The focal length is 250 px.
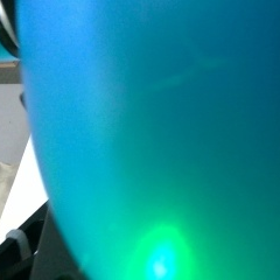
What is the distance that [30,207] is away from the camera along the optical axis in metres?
0.234

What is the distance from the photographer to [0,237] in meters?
0.225

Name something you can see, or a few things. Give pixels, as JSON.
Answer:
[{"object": "blue wall", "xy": [232, 130]}]

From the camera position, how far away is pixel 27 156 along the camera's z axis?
26.6 cm

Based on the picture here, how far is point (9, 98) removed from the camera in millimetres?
1481

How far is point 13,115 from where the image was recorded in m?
1.394
